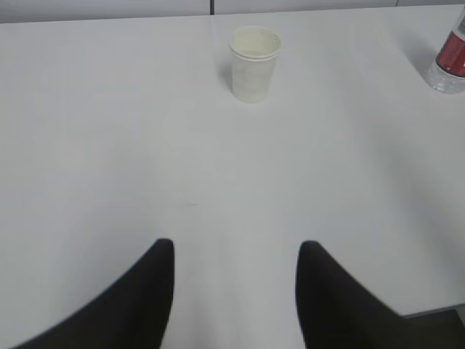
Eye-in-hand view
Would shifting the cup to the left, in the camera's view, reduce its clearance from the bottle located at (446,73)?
no

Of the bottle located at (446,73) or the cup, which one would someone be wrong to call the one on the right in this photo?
the cup

